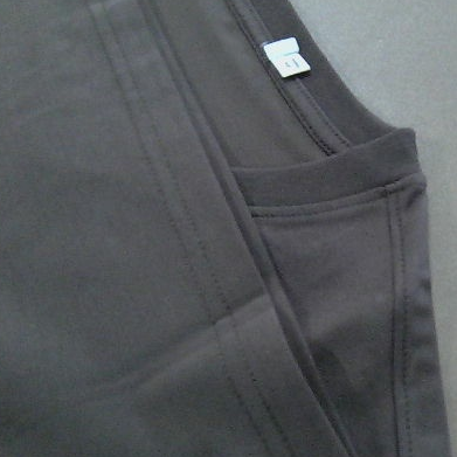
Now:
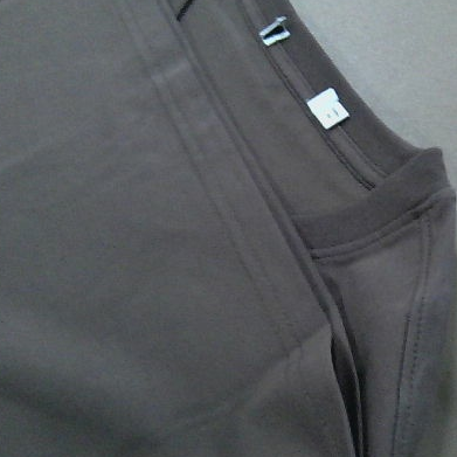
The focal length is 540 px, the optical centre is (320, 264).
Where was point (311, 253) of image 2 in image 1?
[251, 209]
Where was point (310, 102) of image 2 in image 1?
[266, 46]
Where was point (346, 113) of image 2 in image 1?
[307, 67]
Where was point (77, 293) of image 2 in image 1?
out of view
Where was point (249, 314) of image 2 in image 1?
[170, 276]
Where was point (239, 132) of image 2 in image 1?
[185, 73]
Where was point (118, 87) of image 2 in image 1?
[54, 12]
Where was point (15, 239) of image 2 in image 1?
out of view
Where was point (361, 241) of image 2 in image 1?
[312, 204]
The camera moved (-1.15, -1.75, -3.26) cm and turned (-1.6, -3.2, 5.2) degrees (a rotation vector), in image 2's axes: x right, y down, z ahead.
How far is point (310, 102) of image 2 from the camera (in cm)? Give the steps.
Same point in image 1: (266, 46)
Lens distortion: small
With the camera's turn undone = (266, 46) rotated by (1.6, 3.2, -5.2) degrees = (276, 34)
Parallax in y = 34 − 102 = -68 px
Pixels from centre = 34 − 264 = -230 px
Depth = (focal length × move down − pixels from centre × move ahead) / parallax = (540 × (-1.75) − (-230) × (-3.26)) / (-68) = (-945 − 749.8) / (-68) = -1694.8 / (-68) = 24.9 cm
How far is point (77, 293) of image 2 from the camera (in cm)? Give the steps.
Same point in image 1: out of view, so can't triangulate
Estimated depth ≈ 23.3 cm
